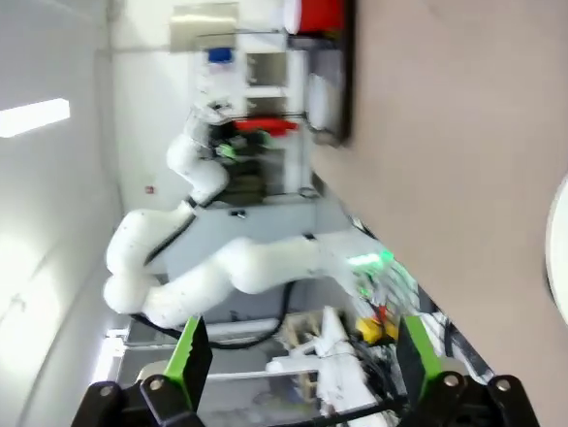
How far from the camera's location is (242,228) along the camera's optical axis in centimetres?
433.5

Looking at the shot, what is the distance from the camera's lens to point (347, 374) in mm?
1029

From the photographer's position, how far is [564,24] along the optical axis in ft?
0.566

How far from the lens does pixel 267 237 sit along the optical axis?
4.417 m

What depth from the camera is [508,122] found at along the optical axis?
0.853 feet

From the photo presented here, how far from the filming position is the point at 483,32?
270 millimetres

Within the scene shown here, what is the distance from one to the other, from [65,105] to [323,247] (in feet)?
9.188

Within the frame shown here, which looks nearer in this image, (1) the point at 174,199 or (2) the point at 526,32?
(2) the point at 526,32

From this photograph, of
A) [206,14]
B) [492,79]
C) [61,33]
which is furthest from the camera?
[206,14]

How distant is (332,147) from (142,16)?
3.462 metres

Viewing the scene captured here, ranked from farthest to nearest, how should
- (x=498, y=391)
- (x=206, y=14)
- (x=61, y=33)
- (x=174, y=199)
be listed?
1. (x=174, y=199)
2. (x=206, y=14)
3. (x=61, y=33)
4. (x=498, y=391)

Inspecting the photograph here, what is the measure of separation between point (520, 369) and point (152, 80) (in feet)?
12.826

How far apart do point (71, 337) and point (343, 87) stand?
3.071 metres

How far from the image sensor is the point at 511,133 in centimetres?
25.8

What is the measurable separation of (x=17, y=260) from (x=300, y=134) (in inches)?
123.11

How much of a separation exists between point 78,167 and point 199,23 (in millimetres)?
1899

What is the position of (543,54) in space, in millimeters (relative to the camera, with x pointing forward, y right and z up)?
(203, 202, 127)

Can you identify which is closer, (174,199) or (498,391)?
(498,391)

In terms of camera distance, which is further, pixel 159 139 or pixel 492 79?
pixel 159 139

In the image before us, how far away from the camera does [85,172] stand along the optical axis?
9.801 ft

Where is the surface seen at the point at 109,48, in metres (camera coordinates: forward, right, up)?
(3.207, -1.907, 1.794)

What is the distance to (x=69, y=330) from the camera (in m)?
2.552

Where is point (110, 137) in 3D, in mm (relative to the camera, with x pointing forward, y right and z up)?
(3477, -1905, 837)
